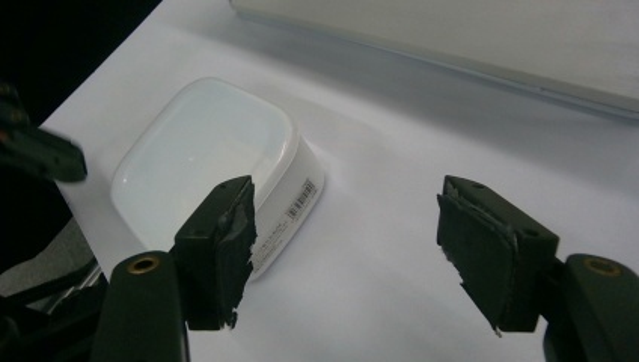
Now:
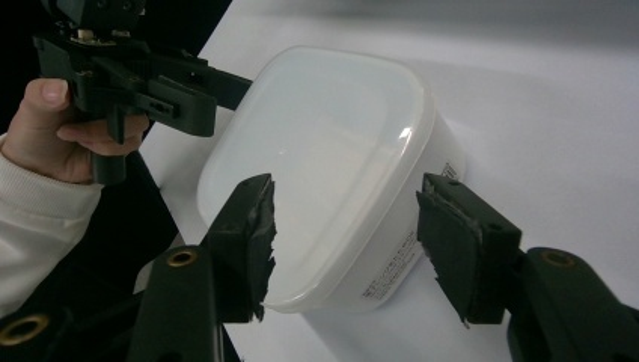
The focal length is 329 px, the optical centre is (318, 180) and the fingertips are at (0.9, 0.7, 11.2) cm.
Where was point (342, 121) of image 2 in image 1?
[240, 138]
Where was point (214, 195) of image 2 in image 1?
[129, 190]
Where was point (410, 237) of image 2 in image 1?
[279, 227]
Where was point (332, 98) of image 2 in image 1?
[234, 121]
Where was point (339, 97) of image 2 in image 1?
[239, 120]
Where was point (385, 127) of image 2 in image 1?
[267, 145]
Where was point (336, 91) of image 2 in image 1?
[237, 116]
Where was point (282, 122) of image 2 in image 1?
[194, 135]
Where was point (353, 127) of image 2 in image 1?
[247, 143]
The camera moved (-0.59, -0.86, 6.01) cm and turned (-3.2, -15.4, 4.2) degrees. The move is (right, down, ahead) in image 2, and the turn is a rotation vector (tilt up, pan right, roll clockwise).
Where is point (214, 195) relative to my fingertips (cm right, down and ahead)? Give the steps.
Match in image 1: (129, 190)
Lens distortion: small, but the parallax is too slight for a reliable depth
Depth: about 18.4 cm
Right of the camera = (x - centre x) * depth / focal length = (214 - 318) * 18.4 / 329 = -5.8 cm
Down from the camera = (y - centre y) * depth / focal length = (195 - 180) * 18.4 / 329 = 0.8 cm
Offset = (right, down, depth) - fingertips = (-5.8, 0.8, 18.4) - (0.9, 0.7, 11.2) = (-6.7, 0.1, 7.2) cm
If I closed now, would that point be between the fingertips? no
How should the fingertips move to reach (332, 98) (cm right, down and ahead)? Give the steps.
Match in image 1: (234, 121)
Lens distortion: small
With the camera's turn undone = (234, 121) rotated by (3.2, 15.4, -4.2) degrees = (319, 107)
Disparity in x = 319 - 332 = -13 px
Pixels from centre = 319 - 318 = 1 px
Depth = (focal length * move right - pixels from centre * move ahead) / disparity = (329 * (-0.59) - 1 * 6.01) / (-13) = (-194.11 - 6.01) / (-13) = -200.12 / (-13) = 15.4 cm
Right of the camera = (x - centre x) * depth / focal length = (332 - 318) * 15.4 / 329 = 0.7 cm
Down from the camera = (y - centre y) * depth / focal length = (98 - 180) * 15.4 / 329 = -3.8 cm
Offset = (right, down, depth) - fingertips = (0.7, -3.8, 15.4) - (0.9, 0.7, 11.2) = (-0.2, -4.5, 4.2) cm
If I closed now, would that point be between the fingertips? no
